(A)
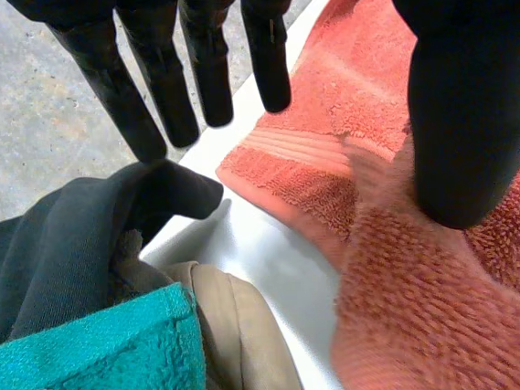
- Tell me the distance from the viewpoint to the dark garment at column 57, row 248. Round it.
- 15cm.
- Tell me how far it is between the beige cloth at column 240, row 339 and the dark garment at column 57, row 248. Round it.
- Estimated: 9cm.
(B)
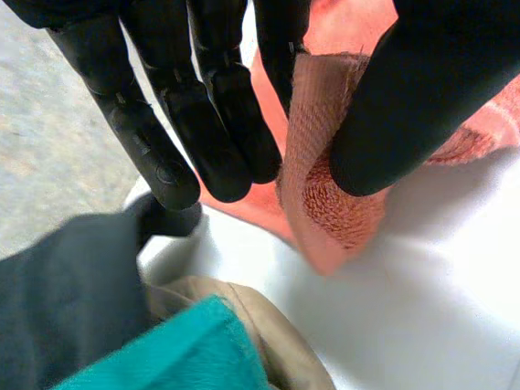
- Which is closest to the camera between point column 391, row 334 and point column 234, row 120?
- Point column 234, row 120, by the look of it.
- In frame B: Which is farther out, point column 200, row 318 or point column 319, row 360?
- Point column 319, row 360 is the more distant one.
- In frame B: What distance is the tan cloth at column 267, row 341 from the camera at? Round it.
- The camera is 20cm from the tan cloth at column 267, row 341.
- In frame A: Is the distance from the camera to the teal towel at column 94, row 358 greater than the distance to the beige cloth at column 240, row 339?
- Nope.
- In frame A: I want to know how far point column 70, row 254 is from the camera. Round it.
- 14cm from the camera.
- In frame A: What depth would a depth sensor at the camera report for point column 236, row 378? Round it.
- It's roughly 16cm from the lens.
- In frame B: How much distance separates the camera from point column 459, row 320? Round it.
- Maybe 17cm.
